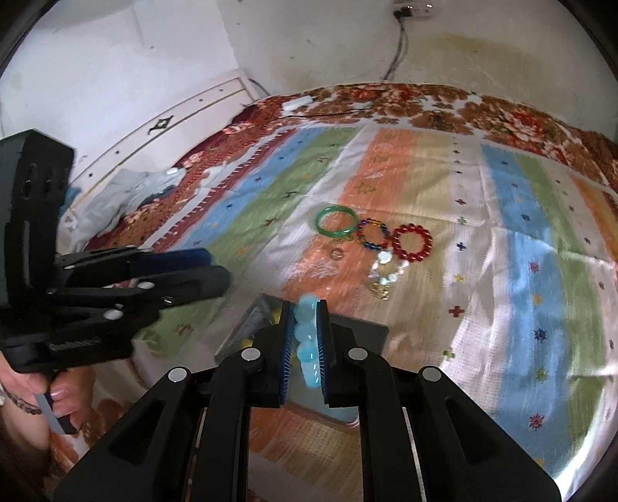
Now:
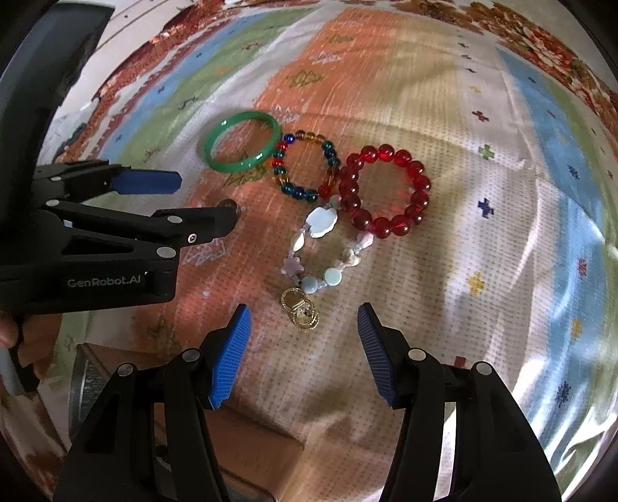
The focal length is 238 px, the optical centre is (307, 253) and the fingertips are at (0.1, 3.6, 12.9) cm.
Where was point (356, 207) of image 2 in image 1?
[399, 250]
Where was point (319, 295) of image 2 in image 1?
[388, 285]
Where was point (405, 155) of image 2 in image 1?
[420, 228]
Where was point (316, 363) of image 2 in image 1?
[389, 313]
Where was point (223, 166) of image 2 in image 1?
[328, 233]
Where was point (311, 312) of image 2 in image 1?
[385, 292]
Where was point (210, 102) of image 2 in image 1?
[308, 196]
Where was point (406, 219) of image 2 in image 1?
[422, 254]
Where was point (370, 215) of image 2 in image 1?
[406, 252]
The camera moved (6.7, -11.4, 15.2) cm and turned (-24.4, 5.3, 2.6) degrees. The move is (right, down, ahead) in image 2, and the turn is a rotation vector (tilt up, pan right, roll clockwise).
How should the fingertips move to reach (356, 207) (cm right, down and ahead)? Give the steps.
In image 1: (399, 250)
Lens distortion: small
Without the rotation = (399, 250) rotated by (24.4, -5.3, -2.6) degrees = (380, 139)
Shift in y = 139 - 207 = -68 px
Pixels from centre = 139 - 253 = -114 px
Depth = (focal length * move down - pixels from centre * move ahead) / shift = (238 * (-11.4) - (-114) * 15.2) / (-68) = (-2713.2 - (-1732.8)) / (-68) = -980.4 / (-68) = 14.4 cm
Right of the camera = (x - centre x) * depth / focal length = (356 - 307) * 14.4 / 238 = 3.0 cm
Down from the camera = (y - centre y) * depth / focal length = (207 - 253) * 14.4 / 238 = -2.8 cm
From the fingertips = (right, down, depth) - fingertips = (3.0, -2.8, 14.4) - (0.1, 3.6, 12.9) = (2.9, -6.4, 1.5) cm
Is that point where the fingertips would close? no
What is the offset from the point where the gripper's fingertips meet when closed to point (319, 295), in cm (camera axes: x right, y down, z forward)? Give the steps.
In image 1: (388, 285)
Lens distortion: small
Without the rotation = (388, 285) rotated by (24.4, -5.3, -2.6) degrees = (365, 179)
Shift in y = 179 - 295 = -116 px
Pixels from centre = 179 - 253 = -74 px
Depth = (focal length * move down - pixels from centre * move ahead) / shift = (238 * (-11.4) - (-74) * 15.2) / (-116) = (-2713.2 - (-1124.8)) / (-116) = -1588.4 / (-116) = 13.7 cm
Right of the camera = (x - centre x) * depth / focal length = (319 - 307) * 13.7 / 238 = 0.7 cm
Down from the camera = (y - centre y) * depth / focal length = (295 - 253) * 13.7 / 238 = 2.4 cm
From the fingertips = (right, down, depth) - fingertips = (0.7, 2.4, 13.7) - (0.1, 3.6, 12.9) = (0.6, -1.2, 0.8) cm
Is that point where the fingertips would close? maybe
